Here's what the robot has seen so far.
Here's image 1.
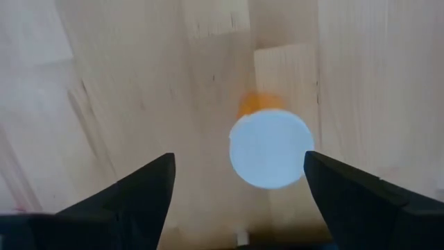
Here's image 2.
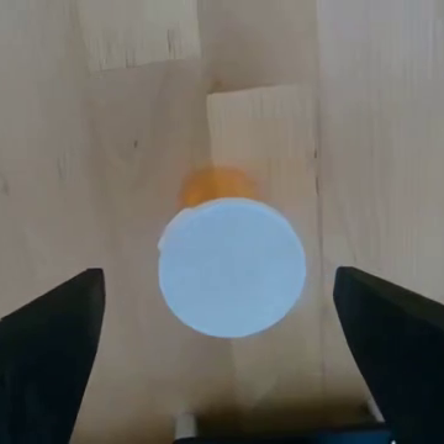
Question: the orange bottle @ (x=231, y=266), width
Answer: About 4.3 centimeters

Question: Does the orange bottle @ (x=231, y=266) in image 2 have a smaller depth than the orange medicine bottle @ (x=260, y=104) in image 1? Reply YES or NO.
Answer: YES

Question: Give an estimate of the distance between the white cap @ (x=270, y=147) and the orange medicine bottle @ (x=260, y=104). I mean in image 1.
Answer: About 6.8 centimeters

